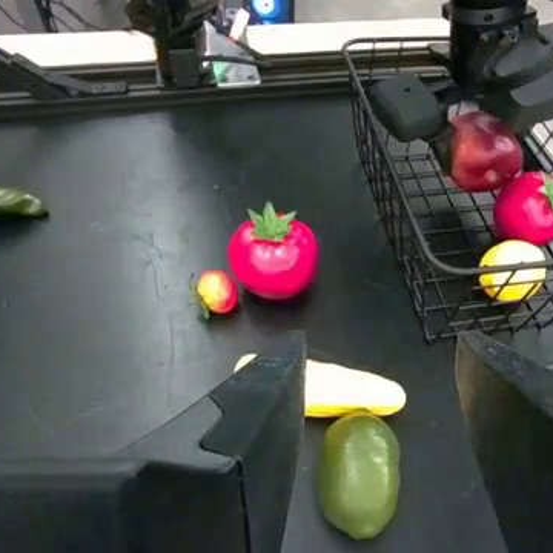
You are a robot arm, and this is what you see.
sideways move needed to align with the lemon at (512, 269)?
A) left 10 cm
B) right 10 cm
B
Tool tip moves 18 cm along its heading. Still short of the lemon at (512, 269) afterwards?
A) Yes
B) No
A
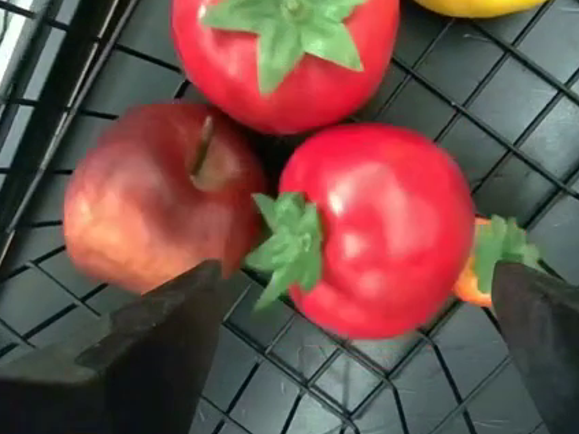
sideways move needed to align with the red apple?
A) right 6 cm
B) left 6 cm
B
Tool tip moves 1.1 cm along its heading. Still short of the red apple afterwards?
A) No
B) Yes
B
